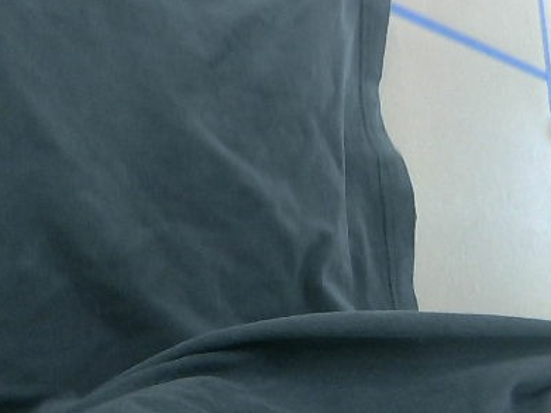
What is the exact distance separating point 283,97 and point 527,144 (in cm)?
30.6

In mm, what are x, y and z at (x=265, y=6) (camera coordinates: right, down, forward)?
(-6, -127, 421)

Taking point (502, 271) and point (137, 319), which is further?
point (502, 271)

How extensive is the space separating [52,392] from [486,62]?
473 mm

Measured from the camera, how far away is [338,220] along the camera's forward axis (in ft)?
1.39

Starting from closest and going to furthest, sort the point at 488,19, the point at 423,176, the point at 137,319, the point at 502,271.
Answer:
the point at 137,319 → the point at 423,176 → the point at 502,271 → the point at 488,19

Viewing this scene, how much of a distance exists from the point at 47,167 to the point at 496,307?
0.39 m

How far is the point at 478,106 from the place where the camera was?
577 mm

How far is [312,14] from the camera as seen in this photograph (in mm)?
444

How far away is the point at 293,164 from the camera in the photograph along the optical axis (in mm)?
409

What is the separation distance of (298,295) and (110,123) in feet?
0.48

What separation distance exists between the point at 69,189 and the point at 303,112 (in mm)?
172

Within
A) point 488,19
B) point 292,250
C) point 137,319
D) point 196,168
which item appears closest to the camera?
point 137,319

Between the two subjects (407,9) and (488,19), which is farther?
(488,19)

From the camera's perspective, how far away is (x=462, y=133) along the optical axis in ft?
1.82

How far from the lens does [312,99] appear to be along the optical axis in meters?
0.43

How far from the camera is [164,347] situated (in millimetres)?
322

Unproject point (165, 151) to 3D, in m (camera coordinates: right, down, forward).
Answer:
(-0.059, -0.030, 0.352)

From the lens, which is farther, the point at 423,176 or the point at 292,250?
the point at 423,176

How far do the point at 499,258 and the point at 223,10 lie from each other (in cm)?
31.5

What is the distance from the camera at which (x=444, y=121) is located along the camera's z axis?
53.9 centimetres

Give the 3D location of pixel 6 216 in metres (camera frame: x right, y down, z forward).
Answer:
(-0.120, 0.004, 0.287)

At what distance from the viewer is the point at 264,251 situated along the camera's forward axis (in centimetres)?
37.7
